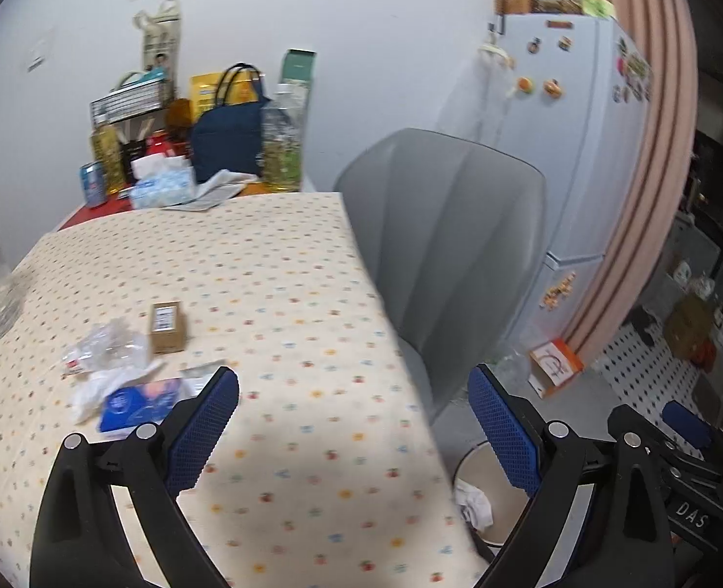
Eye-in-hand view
From where the picture was taken, the spot at x=583, y=129 is about 0.602 m away.
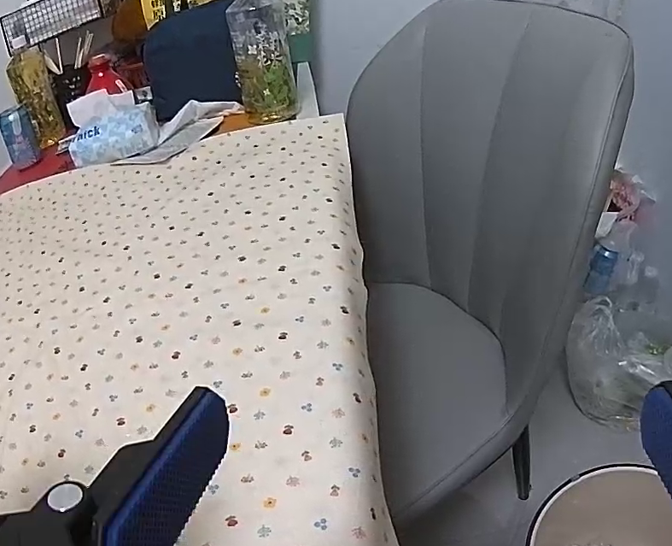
From where the picture was taken, the spot at x=589, y=198 is about 0.470 m away.
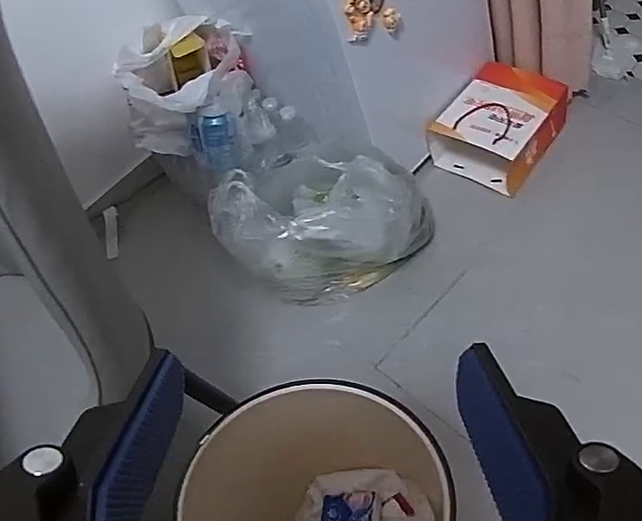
From where the picture was taken, the spot at x=44, y=188 is about 0.397 m away.
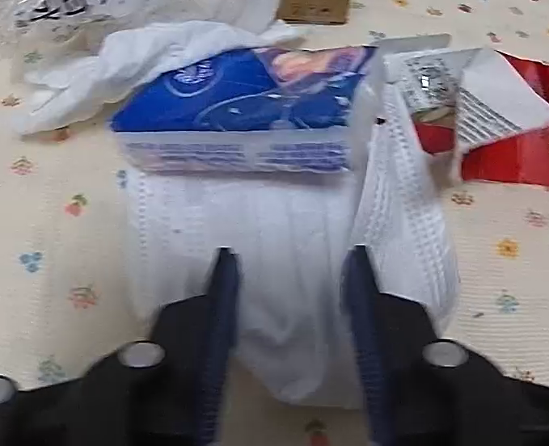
From where the picture was taken, the spot at x=324, y=230 is about 0.127 m away.
